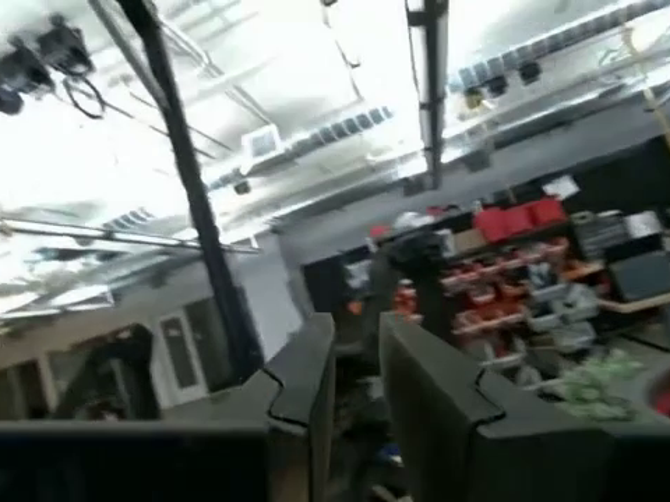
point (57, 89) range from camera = 8.5 feet.
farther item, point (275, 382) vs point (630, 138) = Point (630, 138).
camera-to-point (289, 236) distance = 16.5 feet.
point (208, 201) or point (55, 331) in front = Point (208, 201).
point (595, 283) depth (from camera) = 7.6 feet.
